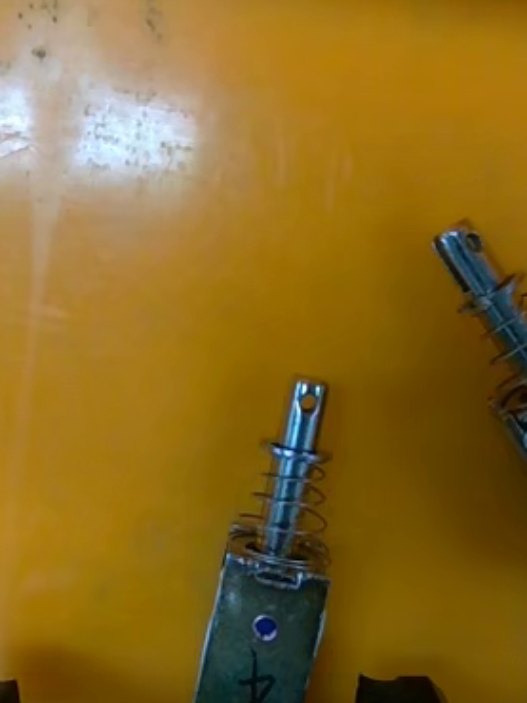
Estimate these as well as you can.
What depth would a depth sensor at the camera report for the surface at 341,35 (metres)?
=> 0.098 metres
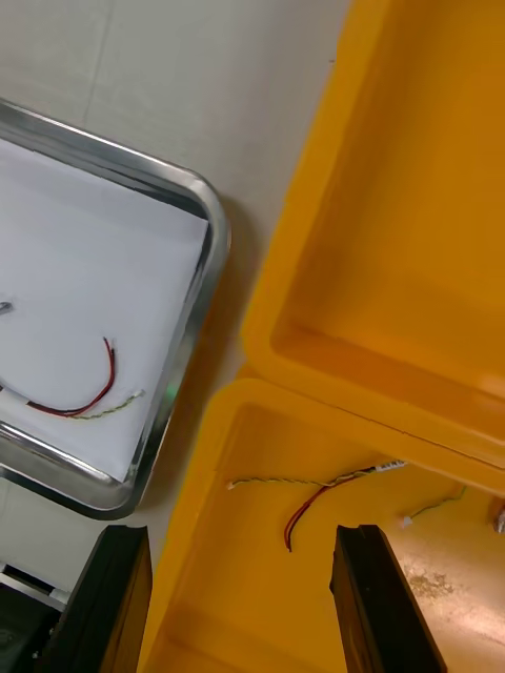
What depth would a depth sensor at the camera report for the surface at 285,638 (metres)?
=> 0.338 metres
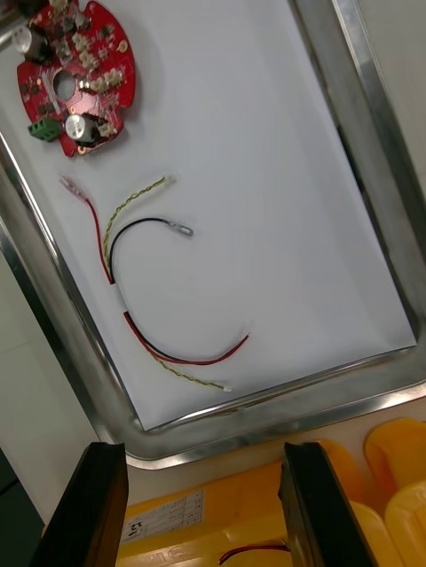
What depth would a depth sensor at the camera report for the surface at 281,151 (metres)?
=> 0.225 metres
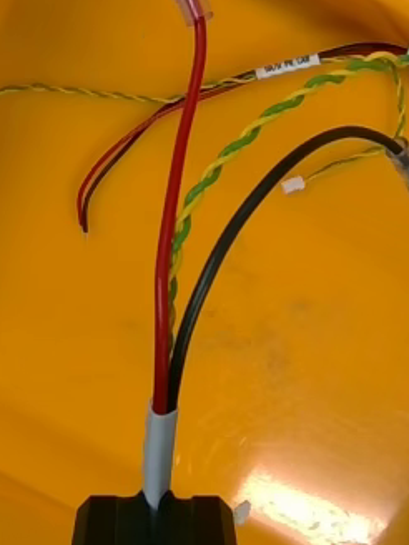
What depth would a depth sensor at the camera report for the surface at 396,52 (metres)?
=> 0.240 metres
